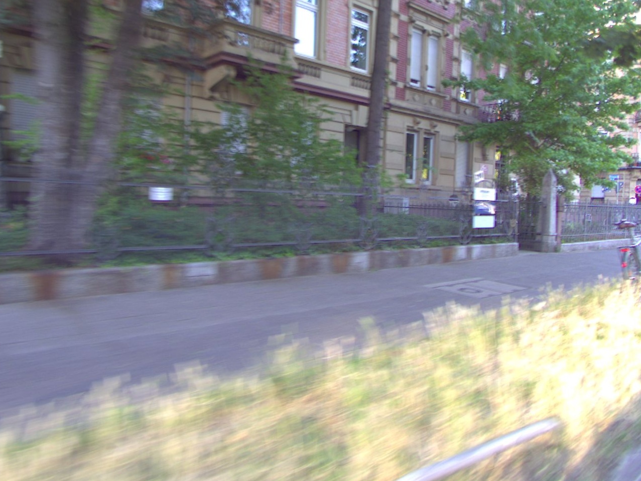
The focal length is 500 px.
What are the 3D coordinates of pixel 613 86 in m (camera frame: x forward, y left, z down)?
(16.01, -9.28, -4.73)

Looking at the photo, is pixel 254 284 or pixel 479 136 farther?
pixel 479 136

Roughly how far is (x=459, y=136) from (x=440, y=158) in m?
1.66

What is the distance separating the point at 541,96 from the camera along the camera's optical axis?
52.9 ft

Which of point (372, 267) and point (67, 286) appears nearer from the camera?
point (67, 286)

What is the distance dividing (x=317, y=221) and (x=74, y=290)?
504cm

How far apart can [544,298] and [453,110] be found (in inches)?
560

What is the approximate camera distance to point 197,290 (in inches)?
236

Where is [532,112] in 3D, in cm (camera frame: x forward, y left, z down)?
(1591, -670, -391)

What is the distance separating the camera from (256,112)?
8640 millimetres

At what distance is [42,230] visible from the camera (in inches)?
217

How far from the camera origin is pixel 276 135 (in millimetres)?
9390

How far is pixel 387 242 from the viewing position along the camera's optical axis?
29.5 ft

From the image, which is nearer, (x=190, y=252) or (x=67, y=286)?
(x=67, y=286)

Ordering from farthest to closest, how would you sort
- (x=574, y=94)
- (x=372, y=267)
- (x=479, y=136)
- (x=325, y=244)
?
(x=479, y=136)
(x=574, y=94)
(x=372, y=267)
(x=325, y=244)

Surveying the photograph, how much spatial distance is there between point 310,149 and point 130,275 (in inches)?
205

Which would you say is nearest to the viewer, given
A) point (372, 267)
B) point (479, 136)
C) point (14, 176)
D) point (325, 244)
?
point (14, 176)

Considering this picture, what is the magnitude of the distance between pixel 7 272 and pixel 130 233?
1675 millimetres

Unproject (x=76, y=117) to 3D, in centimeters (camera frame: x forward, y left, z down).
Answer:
(607, 307, -148)

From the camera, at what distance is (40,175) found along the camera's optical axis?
5373 mm

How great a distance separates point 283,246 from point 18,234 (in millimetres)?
3445

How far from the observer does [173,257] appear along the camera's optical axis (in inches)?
247

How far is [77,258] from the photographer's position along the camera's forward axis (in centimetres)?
563
